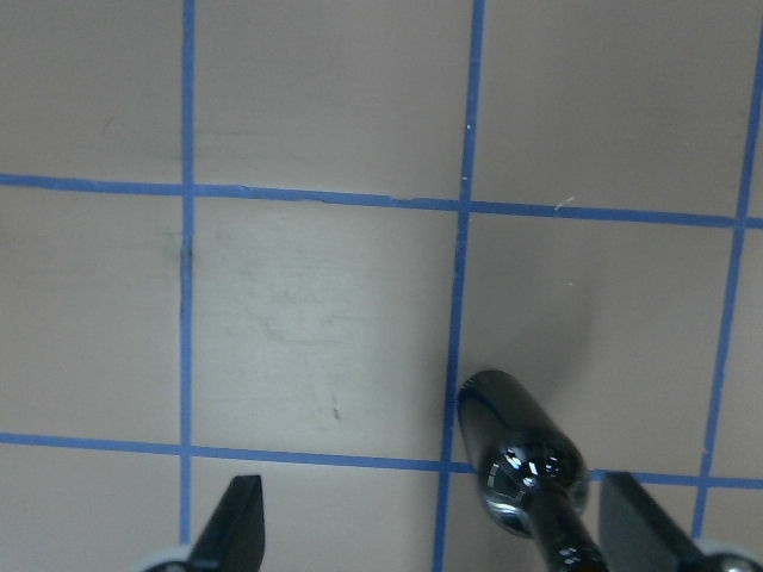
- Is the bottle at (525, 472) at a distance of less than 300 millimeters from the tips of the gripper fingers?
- yes
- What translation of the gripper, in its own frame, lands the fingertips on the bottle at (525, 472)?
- 73 millimeters to the right; 73 millimeters down; 169 millimeters forward
